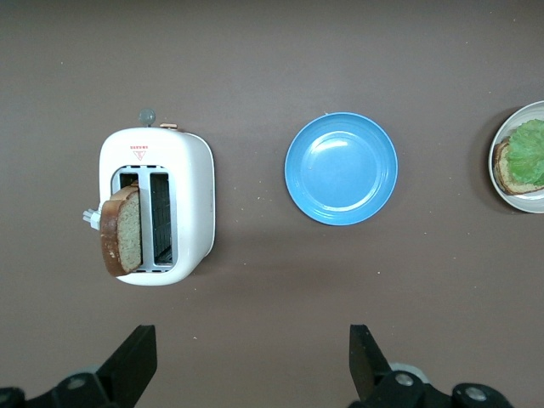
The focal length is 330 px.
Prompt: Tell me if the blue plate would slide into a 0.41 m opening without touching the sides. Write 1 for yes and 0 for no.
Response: 1

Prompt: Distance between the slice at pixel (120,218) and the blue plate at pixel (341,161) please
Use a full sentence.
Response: The 3D distance between the slice at pixel (120,218) and the blue plate at pixel (341,161) comes to 0.377 m.

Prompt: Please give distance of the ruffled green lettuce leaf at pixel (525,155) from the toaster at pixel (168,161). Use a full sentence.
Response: distance from the ruffled green lettuce leaf at pixel (525,155) to the toaster at pixel (168,161) is roughly 0.585 m

